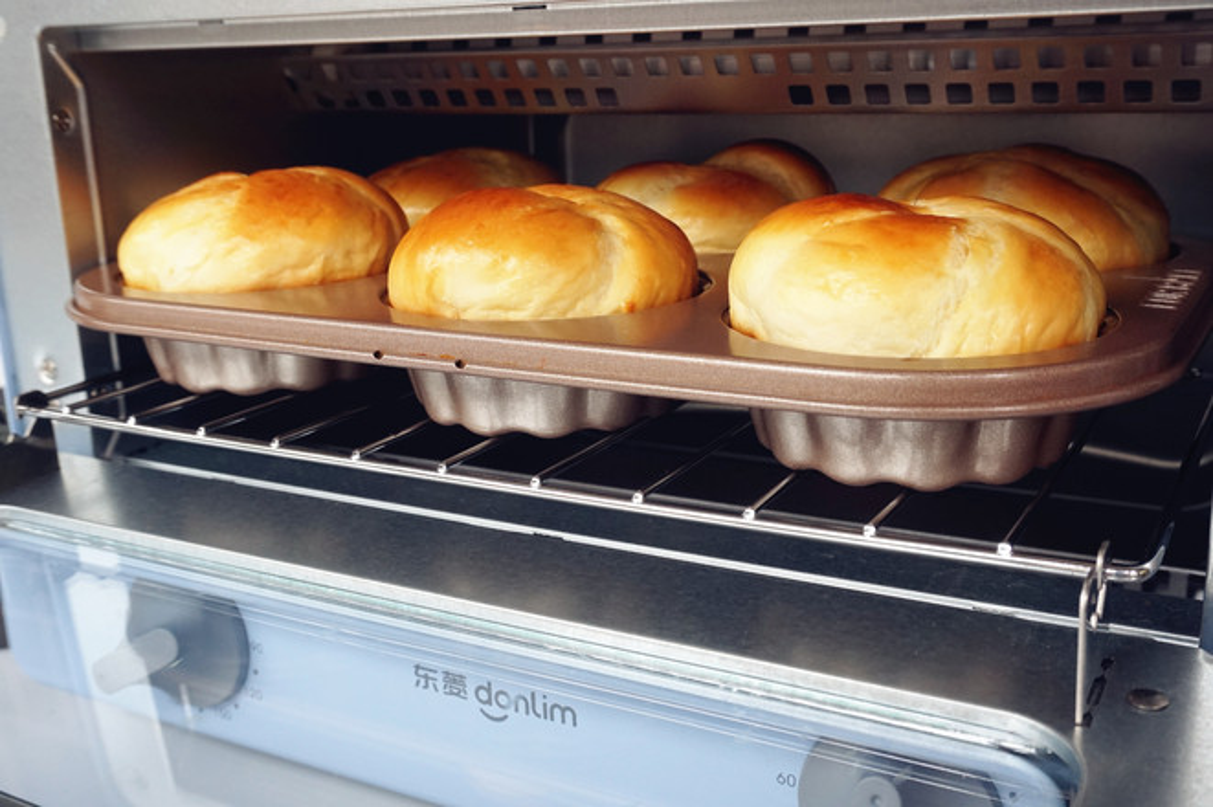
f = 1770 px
the metal oven rack located at [687, 474] range from camera (meters): 0.469
the point at [1169, 635] camera depth (meters): 0.382
3D distance between the oven dial located at [178, 646] and the metal oven rack located at [687, 474] (meters): 0.138
the bread roll located at [912, 279] camera range (meters): 0.365
